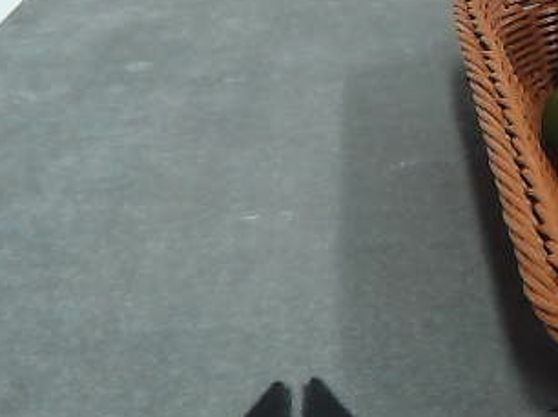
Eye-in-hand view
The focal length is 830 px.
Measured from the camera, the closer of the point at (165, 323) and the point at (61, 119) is the point at (165, 323).
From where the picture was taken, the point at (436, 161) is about 15.5in away.
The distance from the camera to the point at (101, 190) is 16.0in.
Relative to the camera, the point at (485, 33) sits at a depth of 14.2in.
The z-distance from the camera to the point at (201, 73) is 20.3in.
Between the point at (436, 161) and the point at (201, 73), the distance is 7.3in.
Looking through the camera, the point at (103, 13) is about 25.6in away.
